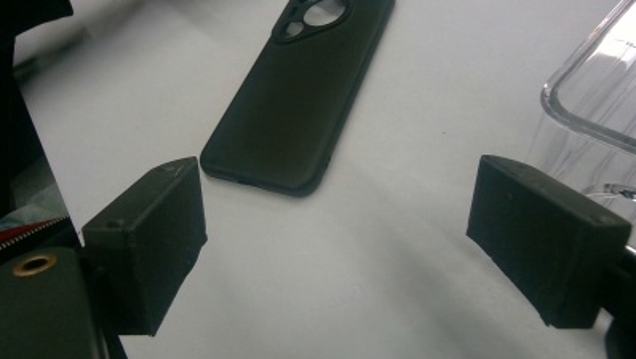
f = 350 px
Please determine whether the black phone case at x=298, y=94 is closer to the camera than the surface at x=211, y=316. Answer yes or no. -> No.
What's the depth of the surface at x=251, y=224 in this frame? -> Approximately 18.1 centimetres.
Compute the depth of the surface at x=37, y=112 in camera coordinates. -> Approximately 30.9 centimetres.
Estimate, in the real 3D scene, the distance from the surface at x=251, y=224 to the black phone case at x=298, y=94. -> Approximately 8.0 centimetres.
